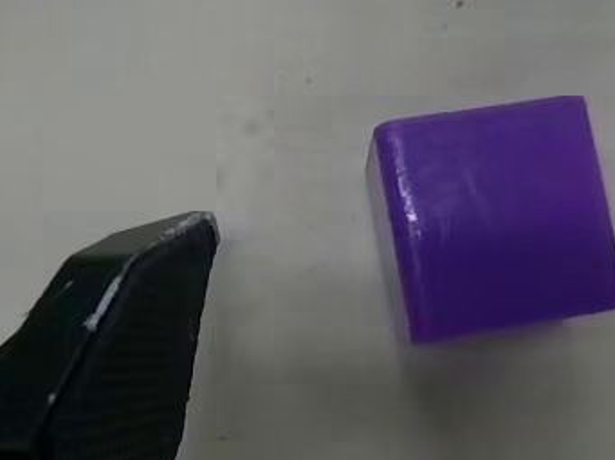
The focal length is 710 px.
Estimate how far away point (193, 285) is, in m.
0.093
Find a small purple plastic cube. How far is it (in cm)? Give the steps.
Pixel: (498, 219)
Opposite edges: (471, 108), (515, 331)
Apparent size = sqrt((515 - 471)^2 + (331 - 108)^2) = 227 px
Real size ≈ 2.9 cm
Depth = focal length * real size / apparent size = 710 * 2.9 / 227 = 9.1 cm
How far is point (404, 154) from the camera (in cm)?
9.1
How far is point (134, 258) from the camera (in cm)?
7.4
